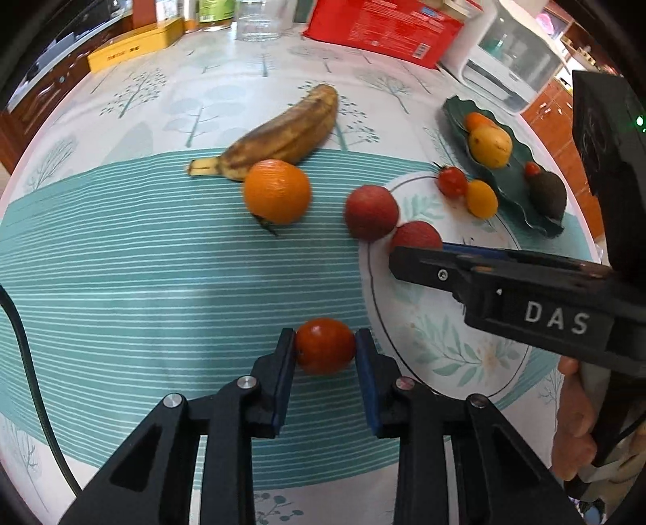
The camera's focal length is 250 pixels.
Is the surface at x=482, y=159 more distant from the camera than 400 millimeters?
no

Tell me how far into the scene the surface at x=184, y=392 sits, measured from the camera. (Unit: mm)
106

So how far away from us is the surface at x=170, y=252 in this picture, in mm?
130

How far is the surface at x=170, y=252 from the surface at x=482, y=159, in mm?
308

depth from camera for the surface at x=296, y=379
(Unit: mm)
123

What's the depth of the surface at x=347, y=480 in this frame, in mm?
106

How far from the camera would you say the surface at x=152, y=126 is, in mm?
158

